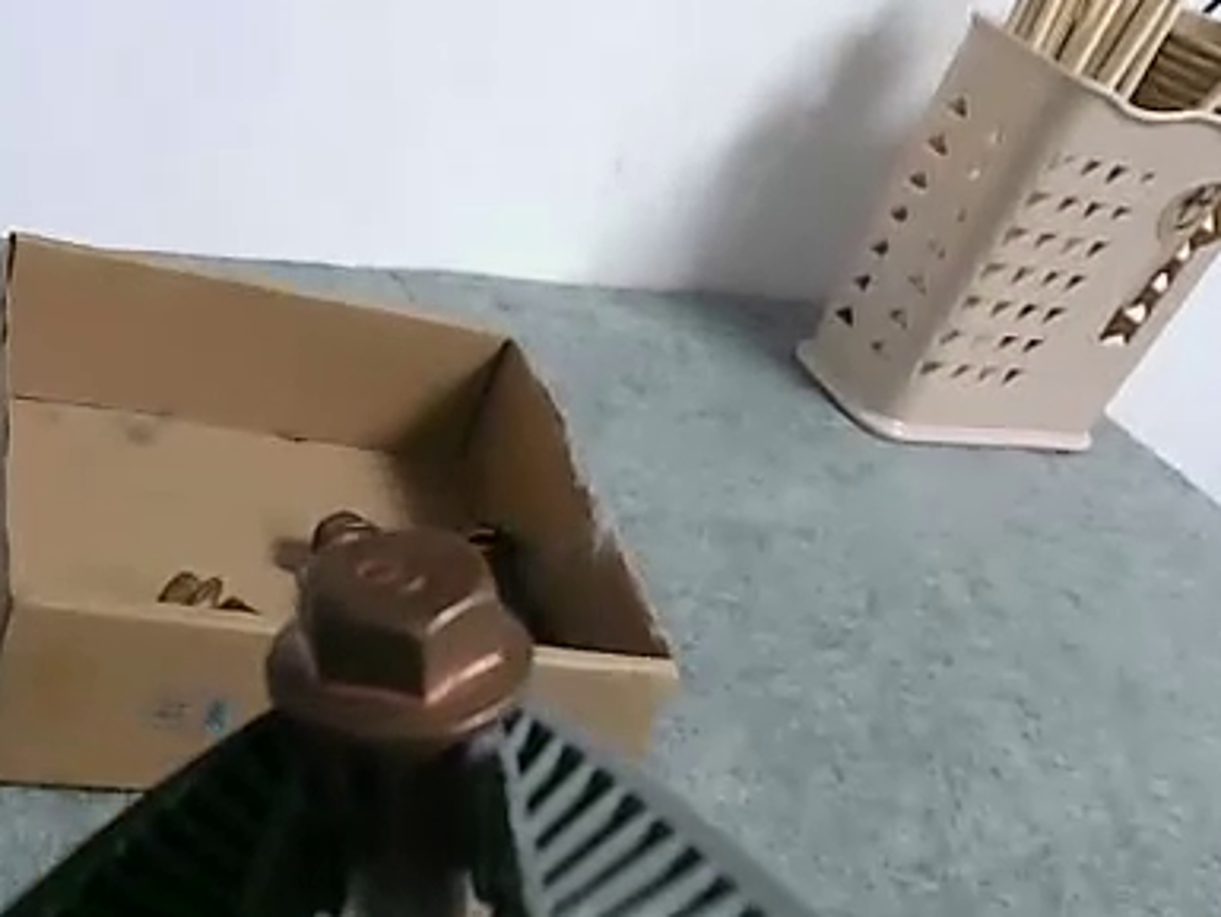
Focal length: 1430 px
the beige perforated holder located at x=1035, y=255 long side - 0.202 metres
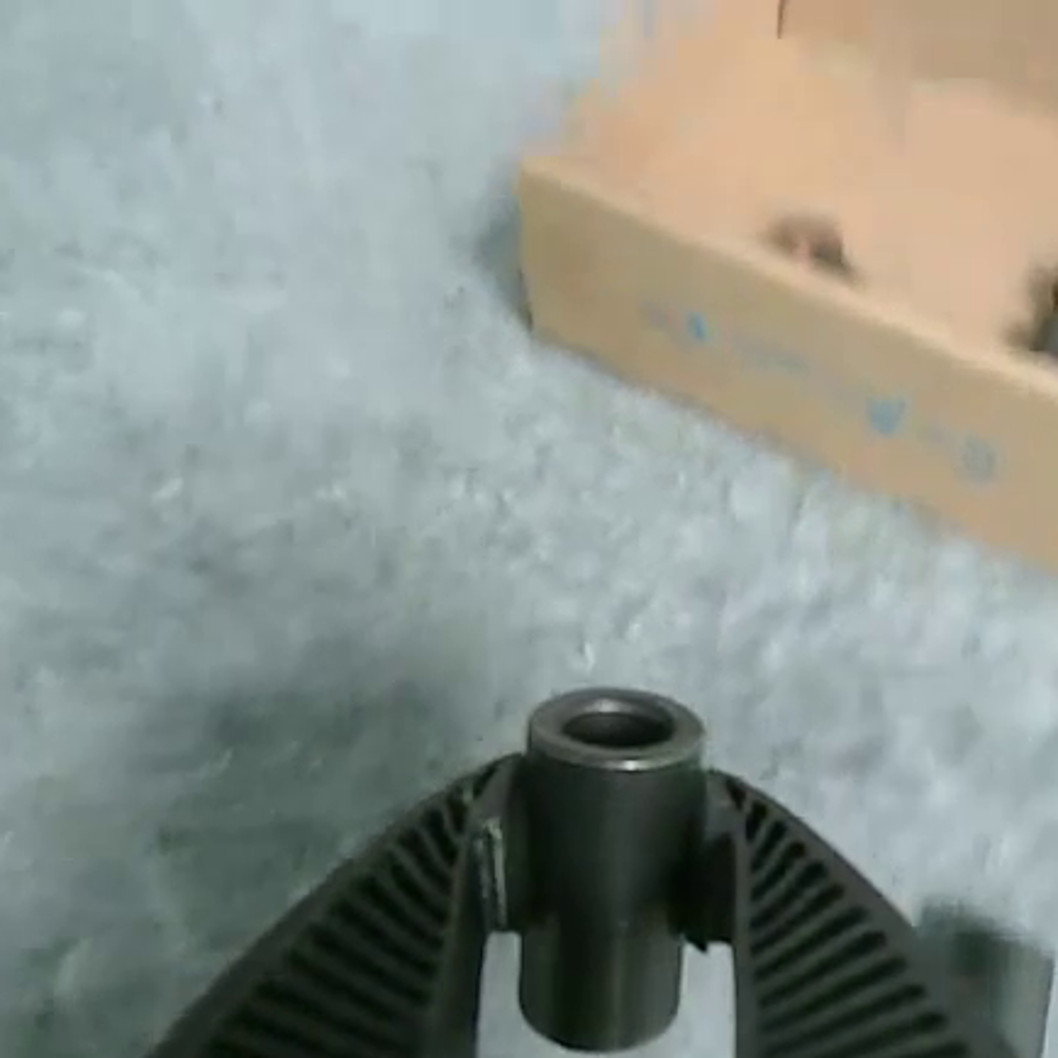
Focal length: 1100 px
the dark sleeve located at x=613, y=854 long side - 0.038 metres
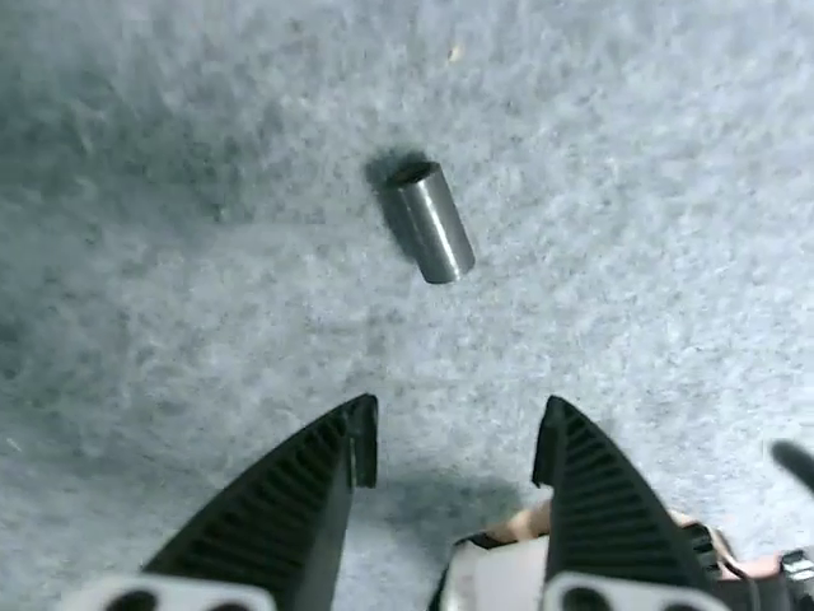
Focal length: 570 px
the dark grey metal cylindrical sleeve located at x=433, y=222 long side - 0.037 metres
